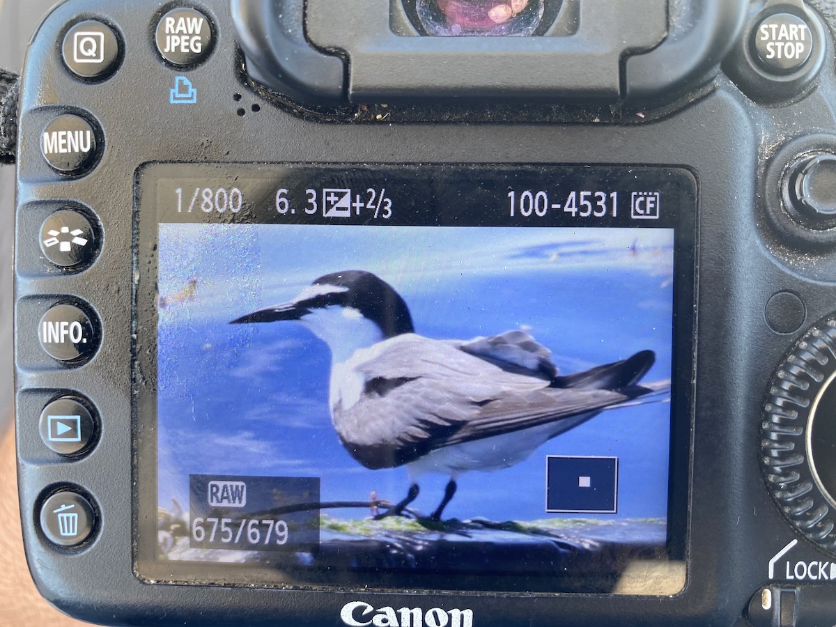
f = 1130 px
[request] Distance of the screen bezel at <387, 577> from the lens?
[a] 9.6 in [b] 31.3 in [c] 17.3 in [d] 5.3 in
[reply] d
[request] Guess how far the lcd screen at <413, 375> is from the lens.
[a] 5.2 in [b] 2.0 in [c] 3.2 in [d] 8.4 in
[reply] a
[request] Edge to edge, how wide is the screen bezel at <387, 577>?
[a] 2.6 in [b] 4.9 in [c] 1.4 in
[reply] a
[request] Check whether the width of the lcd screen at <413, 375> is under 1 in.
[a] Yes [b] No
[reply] b
